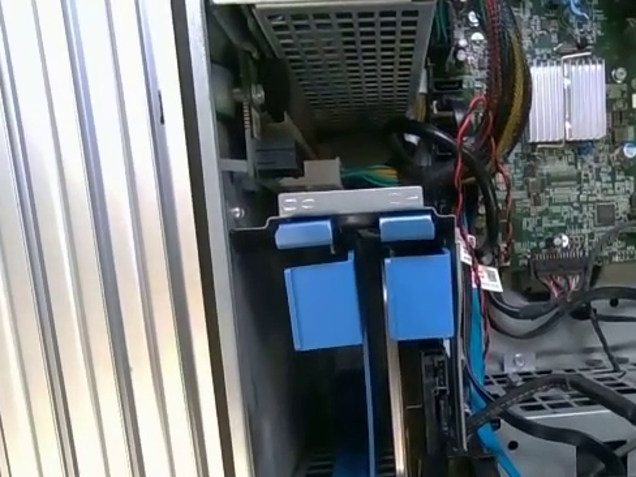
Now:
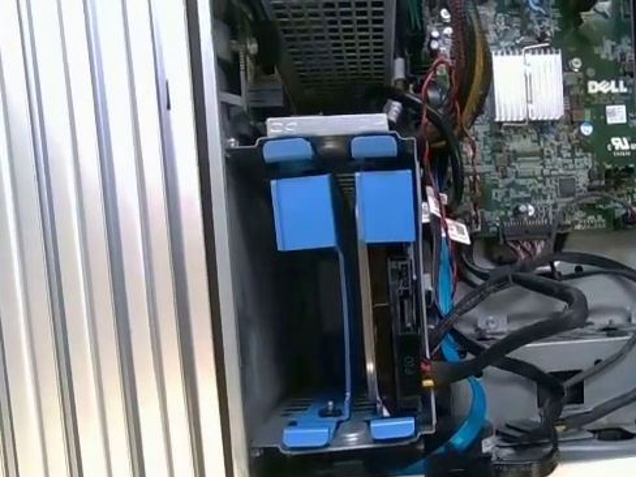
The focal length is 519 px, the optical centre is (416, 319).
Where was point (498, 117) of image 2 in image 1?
[532, 138]
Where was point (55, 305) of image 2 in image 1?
[47, 344]
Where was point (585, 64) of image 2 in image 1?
[630, 74]
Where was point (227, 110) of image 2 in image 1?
[230, 175]
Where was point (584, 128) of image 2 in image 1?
[627, 149]
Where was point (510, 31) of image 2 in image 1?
[546, 37]
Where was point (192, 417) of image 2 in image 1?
[199, 460]
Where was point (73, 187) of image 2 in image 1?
[61, 214]
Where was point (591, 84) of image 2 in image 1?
[635, 97]
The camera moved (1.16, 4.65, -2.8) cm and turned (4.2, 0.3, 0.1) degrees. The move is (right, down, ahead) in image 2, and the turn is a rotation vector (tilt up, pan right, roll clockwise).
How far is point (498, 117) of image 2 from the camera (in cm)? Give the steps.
In image 1: (532, 138)
Lens distortion: small
Corrected for the turn = (532, 138) rotated by (-4.2, -0.3, -0.1) degrees = (526, 180)
Disparity in y = 180 - 117 = 63 px
Pixels from centre = 180 - 319 = -139 px
Depth = (focal length × move down - pixels from centre × move ahead) / disparity = (519 × 4.65 - (-139) × (-2.8)) / 63 = (2413.35 - 389.2) / 63 = 2024.15 / 63 = 32.1 cm
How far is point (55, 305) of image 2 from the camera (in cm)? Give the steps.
In image 1: (47, 344)
Lens distortion: small
Corrected for the turn = (47, 344) rotated by (-4.2, -0.3, -0.1) degrees = (41, 383)
Disparity in y = 383 - 305 = 78 px
Pixels from centre = 383 - 319 = 64 px
Depth = (focal length × move down - pixels from centre × move ahead) / disparity = (519 × 4.65 - 64 × (-2.8)) / 78 = (2413.35 - (-179.2)) / 78 = 2592.55 / 78 = 33.2 cm
